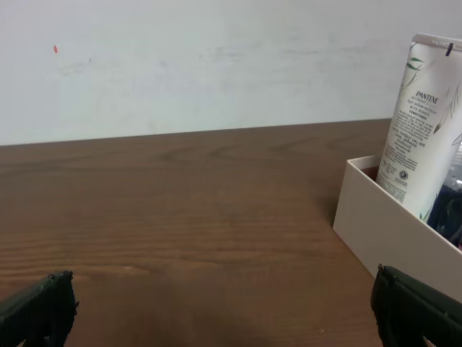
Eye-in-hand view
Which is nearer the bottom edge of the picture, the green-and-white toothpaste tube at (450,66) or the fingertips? The fingertips.
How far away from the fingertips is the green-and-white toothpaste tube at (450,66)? Approx. 23.9 cm.
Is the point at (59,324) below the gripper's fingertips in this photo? Yes.
